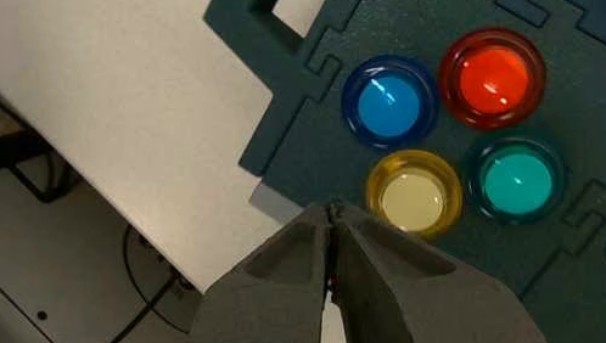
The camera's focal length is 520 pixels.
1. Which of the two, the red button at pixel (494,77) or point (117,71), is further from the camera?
point (117,71)
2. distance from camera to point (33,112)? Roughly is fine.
Point (33,112) sits about 12 inches away.
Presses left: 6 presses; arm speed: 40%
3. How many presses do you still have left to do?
6 presses
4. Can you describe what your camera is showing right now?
My gripper is over a pale table, next to four round buttons in blue, red, yellow and teal on a dark green surface.
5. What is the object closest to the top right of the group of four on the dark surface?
A round red button
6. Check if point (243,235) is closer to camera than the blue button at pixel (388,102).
no
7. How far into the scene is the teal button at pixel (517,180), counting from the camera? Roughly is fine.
It's 6 inches away.
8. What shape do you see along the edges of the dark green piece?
Its edges have interlocking, jigsaw-like tabs and notches.
